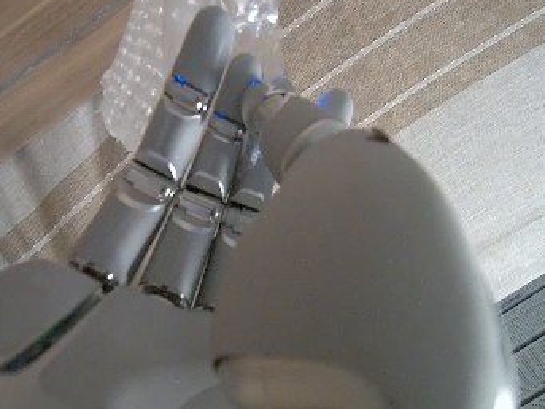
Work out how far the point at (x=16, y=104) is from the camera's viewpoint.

about 479 millimetres

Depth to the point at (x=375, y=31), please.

about 699 millimetres

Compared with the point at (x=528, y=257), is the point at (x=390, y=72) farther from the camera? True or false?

false

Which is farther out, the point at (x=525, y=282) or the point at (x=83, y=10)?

the point at (x=525, y=282)

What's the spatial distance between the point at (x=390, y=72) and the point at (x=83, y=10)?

about 549 millimetres

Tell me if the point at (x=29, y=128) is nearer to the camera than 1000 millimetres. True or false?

true

